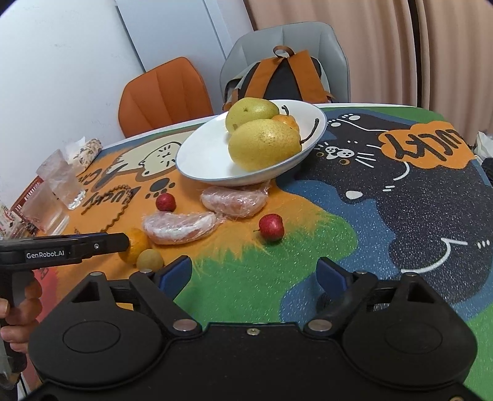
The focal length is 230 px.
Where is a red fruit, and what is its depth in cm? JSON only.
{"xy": [271, 227], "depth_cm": 19.4}
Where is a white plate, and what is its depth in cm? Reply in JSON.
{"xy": [202, 158], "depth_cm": 32.2}
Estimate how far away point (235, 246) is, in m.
0.216
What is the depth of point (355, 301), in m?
0.068
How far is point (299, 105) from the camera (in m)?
0.318
